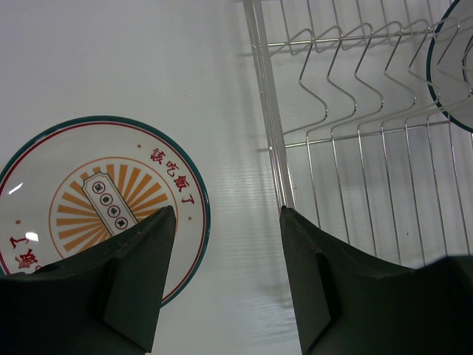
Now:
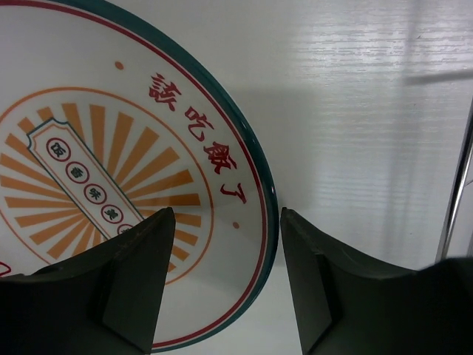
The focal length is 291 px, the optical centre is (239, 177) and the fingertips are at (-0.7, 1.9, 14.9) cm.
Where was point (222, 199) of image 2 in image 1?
[182, 205]
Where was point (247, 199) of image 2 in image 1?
[194, 201]
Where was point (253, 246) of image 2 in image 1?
[198, 230]
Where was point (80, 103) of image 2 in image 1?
[115, 164]
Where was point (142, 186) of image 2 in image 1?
[141, 204]
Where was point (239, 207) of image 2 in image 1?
[191, 207]
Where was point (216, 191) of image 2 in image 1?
[179, 201]
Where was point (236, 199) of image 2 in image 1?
[189, 203]
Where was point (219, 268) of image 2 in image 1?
[182, 246]
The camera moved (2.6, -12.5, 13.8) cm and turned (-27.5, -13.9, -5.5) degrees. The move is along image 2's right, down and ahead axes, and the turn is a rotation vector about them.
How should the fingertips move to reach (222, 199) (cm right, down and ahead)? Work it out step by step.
Same point in image 1: (182, 205)
Lens distortion: small
With the camera's turn undone = (182, 205) rotated by (27.5, 13.9, 5.5) degrees = (258, 57)
Disparity in y = 57 − 199 = -142 px
Pixels from centre = 57 − 177 = -120 px
Depth = (focal length × move down − pixels from centre × move ahead) ÷ disparity = (291 × (-12.5) − (-120) × 13.8) ÷ (-142) = (-3637.5 − (-1656)) ÷ (-142) = -1981.5 ÷ (-142) = 14.0 cm
Right of the camera = (x − centre x) × depth ÷ focal length = (222 − 239) × 14.0 ÷ 291 = -0.8 cm
Down from the camera = (y − centre y) × depth ÷ focal length = (199 − 177) × 14.0 ÷ 291 = 1.1 cm
Offset = (right, down, depth) − fingertips = (-0.8, 1.1, 14.0) − (-0.7, 1.9, 14.9) = (-0.1, -0.8, -0.9) cm
Between the fingers? maybe
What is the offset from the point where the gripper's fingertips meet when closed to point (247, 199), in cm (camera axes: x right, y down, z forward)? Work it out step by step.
Same point in image 1: (194, 201)
Lens distortion: small
With the camera's turn undone = (194, 201) rotated by (27.5, 13.9, 5.5) degrees = (271, 53)
Disparity in y = 53 − 199 = -146 px
Pixels from centre = 53 − 177 = -124 px
Depth = (focal length × move down − pixels from centre × move ahead) ÷ disparity = (291 × (-12.5) − (-124) × 13.8) ÷ (-146) = (-3637.5 − (-1711.2)) ÷ (-146) = -1926.3 ÷ (-146) = 13.2 cm
Right of the camera = (x − centre x) × depth ÷ focal length = (247 − 239) × 13.2 ÷ 291 = 0.4 cm
Down from the camera = (y − centre y) × depth ÷ focal length = (199 − 177) × 13.2 ÷ 291 = 1.0 cm
Offset = (right, down, depth) − fingertips = (0.4, 1.0, 13.2) − (-0.7, 1.9, 14.9) = (1.1, -0.9, -1.7) cm
Between the fingers? no
